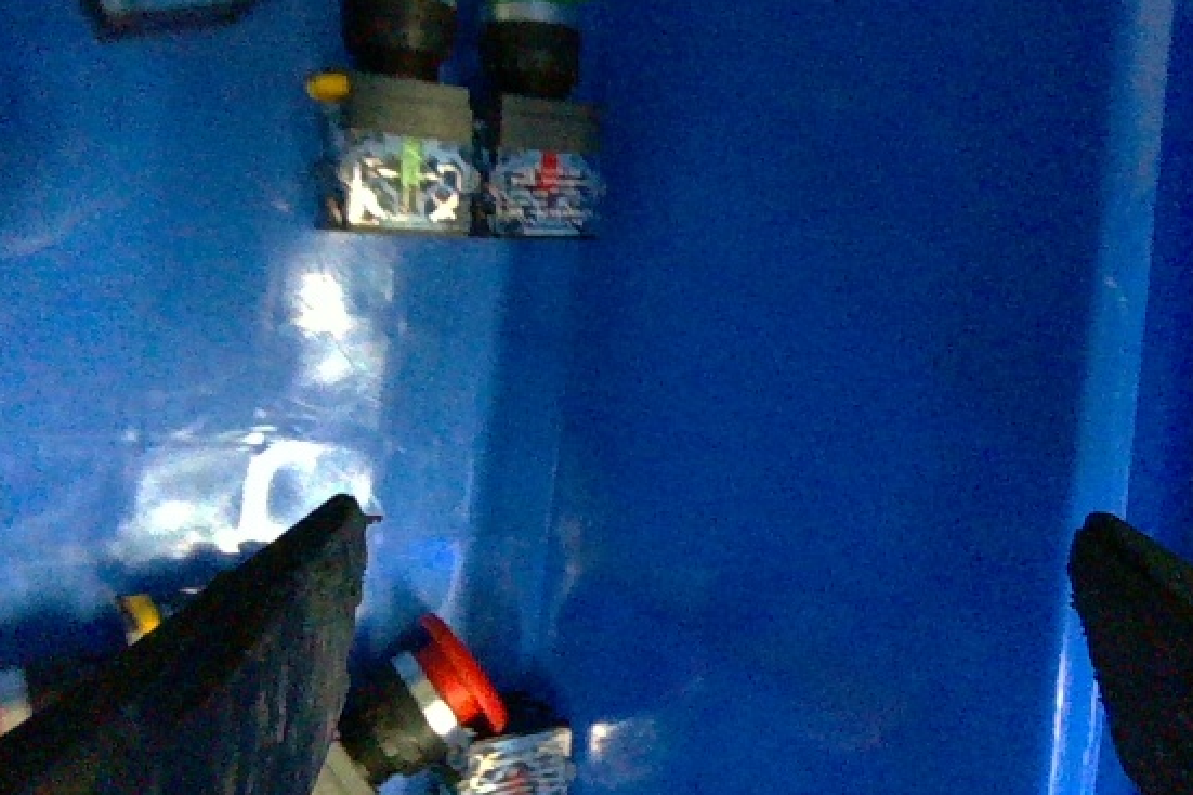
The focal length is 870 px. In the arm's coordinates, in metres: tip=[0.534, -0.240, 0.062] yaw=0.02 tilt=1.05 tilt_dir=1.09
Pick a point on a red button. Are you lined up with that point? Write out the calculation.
Red button: at (453, 676)
Going straight down, the gripper lands at: (241, 576)
Gap right in the picture ≈ 0.052 m
Gap up in the picture ≈ -0.023 m
Picture right, in the arm's axes = (cos(yaw), sin(yaw)) = (cos(0.02), sin(0.02)) = (1.000, 0.020)
Picture up, in the arm's axes = (-sin(yaw), cos(yaw)) = (-0.020, 1.000)
Move = gap right × picture right + gap up × picture up = 0.052 × (1.000, 0.020) + (-0.023) × (-0.020, 1.000) = (0.052, -0.022) m
Target = tip + move = (0.534, -0.240) + (0.052, -0.022) = (0.586, -0.262) m
Length of the move = √(0.052² + (-0.022)²) = 0.056 m
Lined up (within 0.02 m)? 0.056 ≥ 0.02, so no
